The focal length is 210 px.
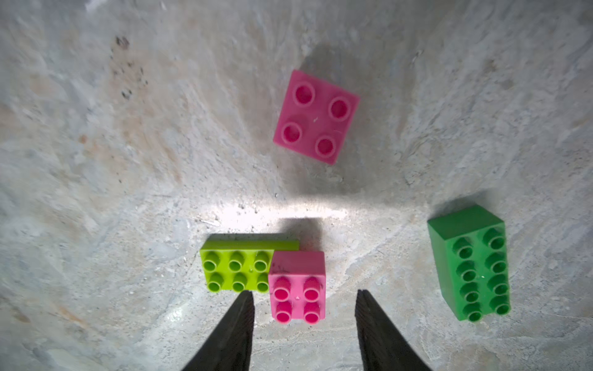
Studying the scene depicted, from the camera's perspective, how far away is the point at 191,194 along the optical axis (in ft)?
0.424

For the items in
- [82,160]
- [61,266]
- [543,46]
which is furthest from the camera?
[61,266]

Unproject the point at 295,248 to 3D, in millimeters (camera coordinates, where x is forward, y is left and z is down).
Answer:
(134, 4, 39)

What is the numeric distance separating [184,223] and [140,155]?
0.046 m

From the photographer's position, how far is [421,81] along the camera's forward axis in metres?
0.108

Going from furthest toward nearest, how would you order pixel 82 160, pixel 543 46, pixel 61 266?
pixel 61 266 > pixel 82 160 > pixel 543 46

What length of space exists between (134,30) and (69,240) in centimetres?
13.5

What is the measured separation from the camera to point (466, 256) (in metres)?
0.117

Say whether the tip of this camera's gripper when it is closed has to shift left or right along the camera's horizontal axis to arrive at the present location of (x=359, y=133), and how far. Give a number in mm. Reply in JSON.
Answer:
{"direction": "right", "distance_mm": 31}

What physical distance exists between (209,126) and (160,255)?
9.4cm

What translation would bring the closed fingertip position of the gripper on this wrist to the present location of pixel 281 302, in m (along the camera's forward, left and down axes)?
(0.027, 0.012, 0.015)

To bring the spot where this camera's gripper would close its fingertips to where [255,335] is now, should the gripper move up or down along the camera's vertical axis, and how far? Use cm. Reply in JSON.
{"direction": "down", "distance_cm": 6.7}

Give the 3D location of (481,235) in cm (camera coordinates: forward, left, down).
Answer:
(11.6, -10.0, 2.7)

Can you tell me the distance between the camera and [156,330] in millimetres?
168

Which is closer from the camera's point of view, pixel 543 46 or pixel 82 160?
pixel 543 46

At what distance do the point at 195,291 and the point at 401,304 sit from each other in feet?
0.509

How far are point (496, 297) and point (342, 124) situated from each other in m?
0.142

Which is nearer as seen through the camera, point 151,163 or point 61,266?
point 151,163

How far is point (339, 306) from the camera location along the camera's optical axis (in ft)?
0.524

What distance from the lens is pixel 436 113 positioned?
11.3cm

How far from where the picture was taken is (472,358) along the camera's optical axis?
0.178 meters

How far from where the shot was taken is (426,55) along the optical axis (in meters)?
0.104

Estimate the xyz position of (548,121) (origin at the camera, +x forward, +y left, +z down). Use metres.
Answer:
(0.114, -0.135, -0.032)

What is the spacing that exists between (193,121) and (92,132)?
5.8 cm

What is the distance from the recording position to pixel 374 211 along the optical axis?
0.435ft

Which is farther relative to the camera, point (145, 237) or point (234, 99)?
point (145, 237)

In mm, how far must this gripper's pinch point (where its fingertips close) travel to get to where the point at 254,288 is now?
60
